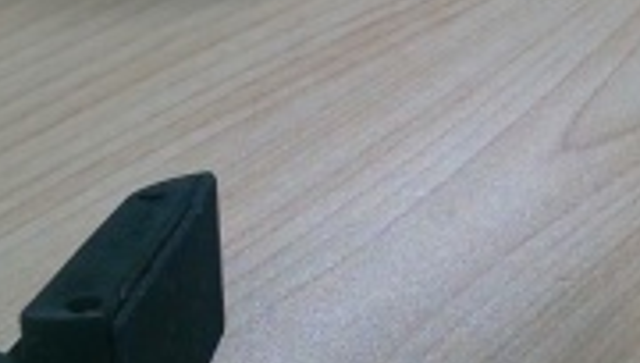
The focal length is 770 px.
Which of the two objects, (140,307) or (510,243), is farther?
(510,243)

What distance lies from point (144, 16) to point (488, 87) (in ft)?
0.277

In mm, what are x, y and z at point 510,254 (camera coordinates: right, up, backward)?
(37, -14, -145)

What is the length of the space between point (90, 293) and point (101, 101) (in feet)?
0.353

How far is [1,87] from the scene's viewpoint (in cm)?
17.5

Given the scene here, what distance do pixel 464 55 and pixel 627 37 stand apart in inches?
1.63

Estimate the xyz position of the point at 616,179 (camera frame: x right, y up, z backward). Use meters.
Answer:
(0.062, 0.000, -0.156)

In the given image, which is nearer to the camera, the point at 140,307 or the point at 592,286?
the point at 140,307

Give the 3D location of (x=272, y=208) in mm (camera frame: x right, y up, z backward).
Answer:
(-9, -5, -153)

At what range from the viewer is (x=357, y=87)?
17.4 centimetres

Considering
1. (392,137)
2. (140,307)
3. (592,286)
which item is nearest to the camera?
(140,307)

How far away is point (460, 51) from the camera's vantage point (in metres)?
0.181

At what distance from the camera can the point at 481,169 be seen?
0.520 ft

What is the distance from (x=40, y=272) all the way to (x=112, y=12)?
0.074 metres

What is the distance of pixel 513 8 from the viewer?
191 mm

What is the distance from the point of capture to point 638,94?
0.561 ft

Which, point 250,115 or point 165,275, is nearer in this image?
point 165,275

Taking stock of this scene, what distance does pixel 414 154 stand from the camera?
161 mm

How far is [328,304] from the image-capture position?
0.140 meters

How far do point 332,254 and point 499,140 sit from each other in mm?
46

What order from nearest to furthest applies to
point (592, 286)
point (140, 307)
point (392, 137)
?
point (140, 307) → point (592, 286) → point (392, 137)

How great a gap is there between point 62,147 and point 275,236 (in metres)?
0.050

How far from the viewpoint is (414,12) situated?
0.190 metres
